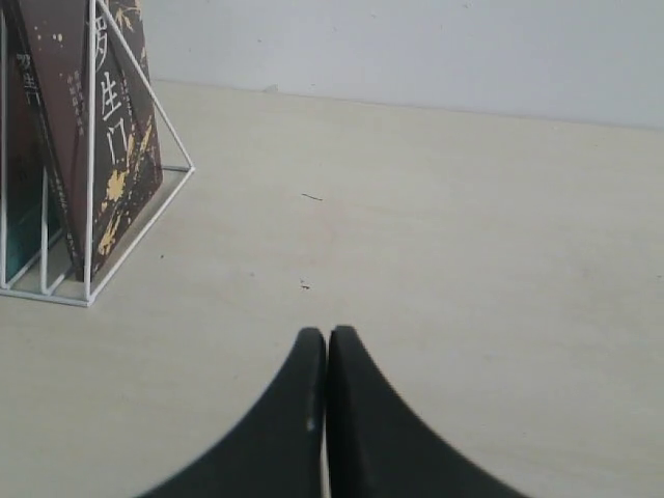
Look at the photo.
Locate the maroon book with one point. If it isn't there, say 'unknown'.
(115, 136)

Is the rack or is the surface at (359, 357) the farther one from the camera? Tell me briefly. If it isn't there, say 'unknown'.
Probably the rack.

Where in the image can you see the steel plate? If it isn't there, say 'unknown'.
unknown

